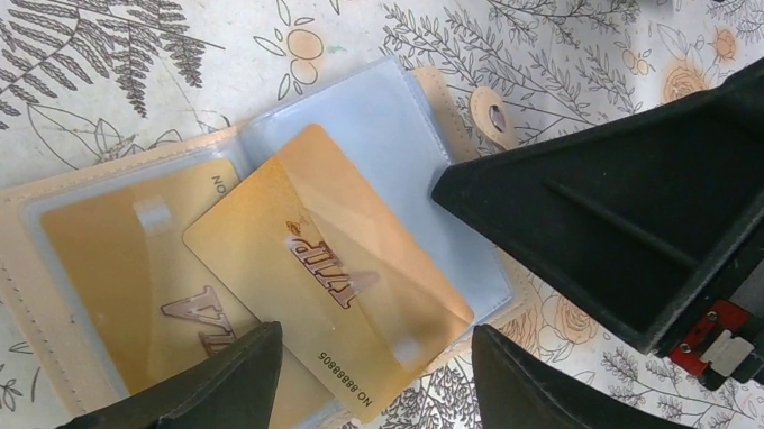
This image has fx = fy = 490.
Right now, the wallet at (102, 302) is 7.7 centimeters from the gripper tips.
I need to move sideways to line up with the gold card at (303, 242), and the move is 2.3 centimeters to the left.
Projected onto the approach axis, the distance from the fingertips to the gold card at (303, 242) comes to 2.2 centimeters.
